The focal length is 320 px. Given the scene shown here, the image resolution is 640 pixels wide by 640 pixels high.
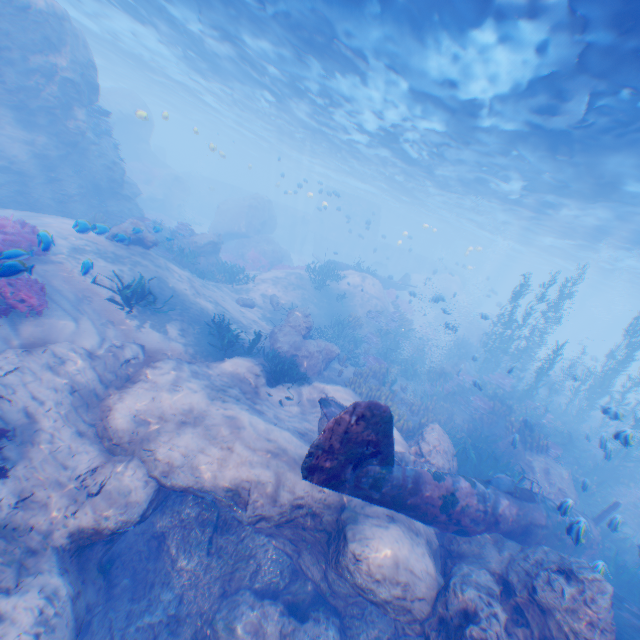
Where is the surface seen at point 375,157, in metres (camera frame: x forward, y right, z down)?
(28.55, 4.95, -14.50)

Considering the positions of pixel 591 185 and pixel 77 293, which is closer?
pixel 77 293

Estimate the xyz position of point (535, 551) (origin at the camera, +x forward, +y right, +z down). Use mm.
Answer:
(6559, 4417, 4745)

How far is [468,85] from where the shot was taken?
12258 millimetres

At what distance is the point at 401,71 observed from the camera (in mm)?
13203

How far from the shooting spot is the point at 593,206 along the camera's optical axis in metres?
19.1

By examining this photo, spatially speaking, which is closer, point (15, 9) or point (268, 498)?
point (268, 498)

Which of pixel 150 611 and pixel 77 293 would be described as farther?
pixel 77 293

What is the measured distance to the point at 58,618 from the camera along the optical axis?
5133 mm

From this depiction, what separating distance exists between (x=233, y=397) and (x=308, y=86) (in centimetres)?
1874

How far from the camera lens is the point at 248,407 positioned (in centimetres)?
878

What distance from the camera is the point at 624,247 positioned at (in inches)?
969

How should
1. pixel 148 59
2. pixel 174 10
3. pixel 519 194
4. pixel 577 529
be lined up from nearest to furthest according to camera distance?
pixel 577 529 → pixel 174 10 → pixel 519 194 → pixel 148 59

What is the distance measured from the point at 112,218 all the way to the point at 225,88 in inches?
643

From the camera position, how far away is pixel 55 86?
14.0 metres

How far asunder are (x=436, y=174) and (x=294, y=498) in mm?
26511

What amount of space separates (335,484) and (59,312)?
7989 mm

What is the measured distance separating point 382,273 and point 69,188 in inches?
1496

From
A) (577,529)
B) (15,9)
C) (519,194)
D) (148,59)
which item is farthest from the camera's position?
(148,59)

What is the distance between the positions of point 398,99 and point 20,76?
53.5 feet

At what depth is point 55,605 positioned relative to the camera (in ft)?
17.0

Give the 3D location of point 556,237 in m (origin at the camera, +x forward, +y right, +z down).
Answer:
(30.36, 22.44, -7.83)

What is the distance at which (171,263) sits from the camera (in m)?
14.2
